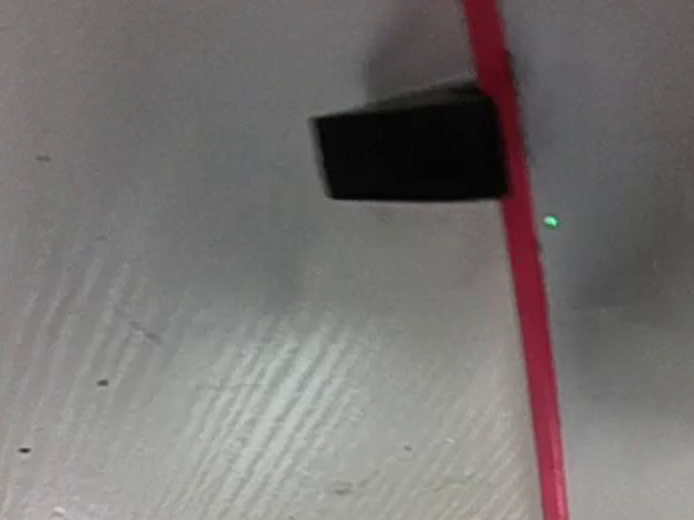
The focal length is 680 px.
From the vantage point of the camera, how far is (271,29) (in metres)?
0.115

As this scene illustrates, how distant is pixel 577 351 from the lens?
140 millimetres

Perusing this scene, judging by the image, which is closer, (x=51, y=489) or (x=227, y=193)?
(x=227, y=193)

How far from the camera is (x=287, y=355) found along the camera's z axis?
0.136 meters

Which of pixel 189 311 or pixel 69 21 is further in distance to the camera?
pixel 189 311

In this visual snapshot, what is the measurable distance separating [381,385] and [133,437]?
2.20 inches

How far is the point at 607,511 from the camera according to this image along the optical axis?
15.7cm

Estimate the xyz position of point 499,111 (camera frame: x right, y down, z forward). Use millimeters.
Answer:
(28, -27, 121)

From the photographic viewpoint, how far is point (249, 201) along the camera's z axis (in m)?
0.125

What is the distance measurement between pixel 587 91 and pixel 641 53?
14 millimetres

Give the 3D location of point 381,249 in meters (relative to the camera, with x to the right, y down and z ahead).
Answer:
(0.006, -0.002, 0.130)

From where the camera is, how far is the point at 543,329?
137 mm

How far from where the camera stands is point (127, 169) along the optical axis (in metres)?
0.122

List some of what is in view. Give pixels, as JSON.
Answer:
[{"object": "black clip", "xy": [413, 145]}]

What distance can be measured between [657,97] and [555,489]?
0.093 meters

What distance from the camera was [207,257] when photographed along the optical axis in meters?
0.129

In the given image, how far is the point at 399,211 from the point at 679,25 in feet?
0.219
